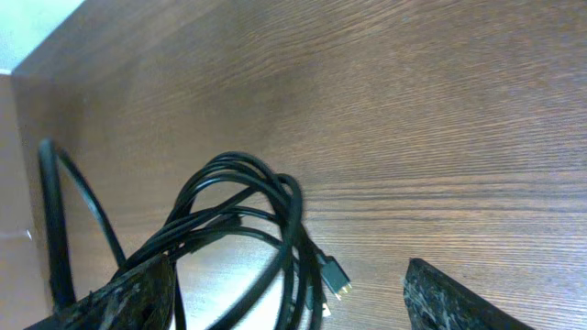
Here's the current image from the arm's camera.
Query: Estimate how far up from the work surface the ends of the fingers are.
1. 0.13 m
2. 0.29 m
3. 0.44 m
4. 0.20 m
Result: 4
